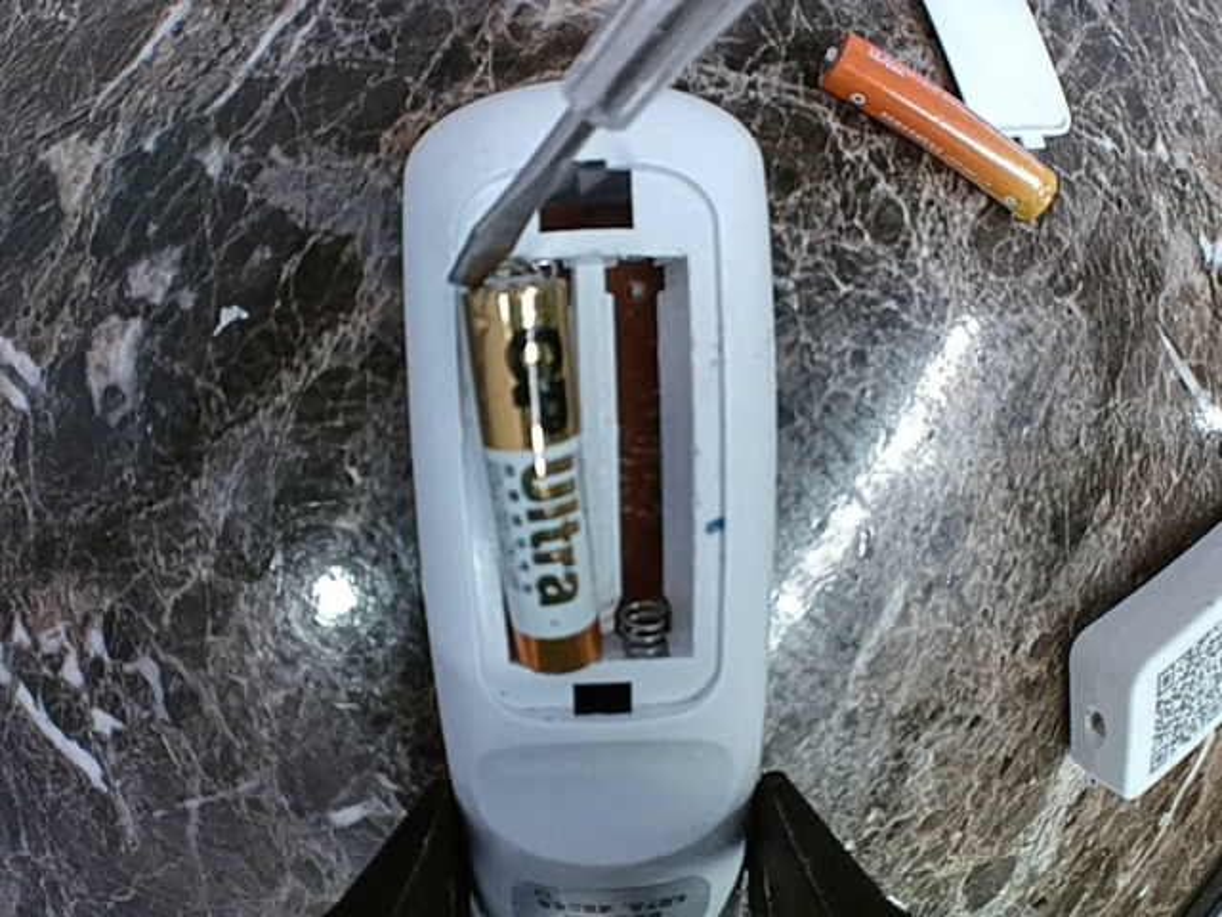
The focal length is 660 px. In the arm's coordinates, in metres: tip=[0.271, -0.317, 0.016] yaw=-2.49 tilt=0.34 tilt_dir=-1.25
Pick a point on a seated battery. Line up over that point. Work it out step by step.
Seated battery: pixel (527, 469)
Where the gripper would land: (610, 808)
Offset right in the image: about -0.011 m
Offset up in the image: about 0.056 m
Image right, in the arm's axes = (cos(yaw), sin(yaw)) = (cos(-2.49), sin(-2.49)) = (-0.795, -0.606)
Image up, in the arm's axes = (-sin(yaw), cos(yaw)) = (0.606, -0.795)
Move = offset right * image right + offset up * image up = -0.011 * (-0.795, -0.606) + 0.056 * (0.606, -0.795) = (0.043, -0.038) m
Target = tip + move = (0.271, -0.317) + (0.043, -0.038) = (0.314, -0.355) m
Length of the move = sqrt(0.043^2 + (-0.038)^2) = 0.057 m
Already lined up (within 0.02 m)? 0.057 >= 0.02, so no
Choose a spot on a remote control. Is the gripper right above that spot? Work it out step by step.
Remote control: pixel (592, 755)
Where the gripper would land: (610, 808)
Offset right in the image: about -0.004 m
Offset up in the image: about 0.021 m
Image right, in the arm's axes = (cos(yaw), sin(yaw)) = (cos(-2.49), sin(-2.49)) = (-0.795, -0.606)
Image up, in the arm's axes = (-sin(yaw), cos(yaw)) = (0.606, -0.795)
Move = offset right * image right + offset up * image up = -0.004 * (-0.795, -0.606) + 0.021 * (0.606, -0.795) = (0.016, -0.014) m
Target = tip + move = (0.271, -0.317) + (0.016, -0.014) = (0.287, -0.331) m
Length of the move = sqrt(0.016^2 + (-0.014)^2) = 0.021 m
Lined up (within 0.02 m)? 0.021 >= 0.02, so no
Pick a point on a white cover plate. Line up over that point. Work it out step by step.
White cover plate: pixel (999, 60)
Where the gripper would land: (610, 808)
Offset right in the image: about 0.071 m
Offset up in the image: about 0.124 m
Image right, in the arm's axes = (cos(yaw), sin(yaw)) = (cos(-2.49), sin(-2.49)) = (-0.795, -0.606)
Image up, in the arm's axes = (-sin(yaw), cos(yaw)) = (0.606, -0.795)
Move = offset right * image right + offset up * image up = 0.071 * (-0.795, -0.606) + 0.124 * (0.606, -0.795) = (0.019, -0.142) m
Target = tip + move = (0.271, -0.317) + (0.019, -0.142) = (0.290, -0.459) m
Length of the move = sqrt(0.019^2 + (-0.142)^2) = 0.143 m
Already lined up (within 0.02 m)? 0.143 >= 0.02, so no
